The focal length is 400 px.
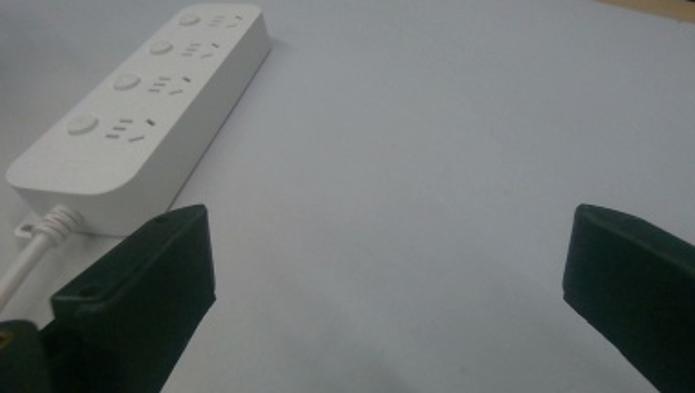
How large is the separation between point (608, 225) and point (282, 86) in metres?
0.243

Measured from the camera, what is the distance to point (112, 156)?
19.2 centimetres

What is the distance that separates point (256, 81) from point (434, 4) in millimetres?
191

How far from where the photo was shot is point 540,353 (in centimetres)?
15.1

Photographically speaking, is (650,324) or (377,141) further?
(377,141)

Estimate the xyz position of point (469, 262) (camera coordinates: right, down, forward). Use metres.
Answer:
(0.054, 0.030, 0.179)

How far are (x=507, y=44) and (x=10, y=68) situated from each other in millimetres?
407

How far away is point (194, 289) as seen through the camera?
3.16 inches

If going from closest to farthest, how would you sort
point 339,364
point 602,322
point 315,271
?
1. point 602,322
2. point 339,364
3. point 315,271

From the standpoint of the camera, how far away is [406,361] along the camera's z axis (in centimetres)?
15.1

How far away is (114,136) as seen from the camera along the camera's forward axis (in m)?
0.202

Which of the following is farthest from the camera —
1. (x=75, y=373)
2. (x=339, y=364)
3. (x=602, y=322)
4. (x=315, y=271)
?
(x=315, y=271)

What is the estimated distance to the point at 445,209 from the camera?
201mm

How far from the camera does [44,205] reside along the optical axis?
0.610ft

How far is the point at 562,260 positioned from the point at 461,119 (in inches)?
4.27

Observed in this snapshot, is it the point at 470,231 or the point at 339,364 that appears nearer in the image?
the point at 339,364

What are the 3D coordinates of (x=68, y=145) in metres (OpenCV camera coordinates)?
(-0.142, -0.026, 0.200)

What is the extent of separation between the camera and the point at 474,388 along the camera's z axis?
14.3 cm

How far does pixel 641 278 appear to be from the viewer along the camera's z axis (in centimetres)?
7.3

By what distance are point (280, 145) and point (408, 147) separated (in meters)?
0.077

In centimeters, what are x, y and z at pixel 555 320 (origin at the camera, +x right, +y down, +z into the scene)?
(8.3, 5.0, 15.9)

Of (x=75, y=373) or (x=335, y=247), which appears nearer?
(x=75, y=373)

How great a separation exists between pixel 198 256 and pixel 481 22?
33.8cm
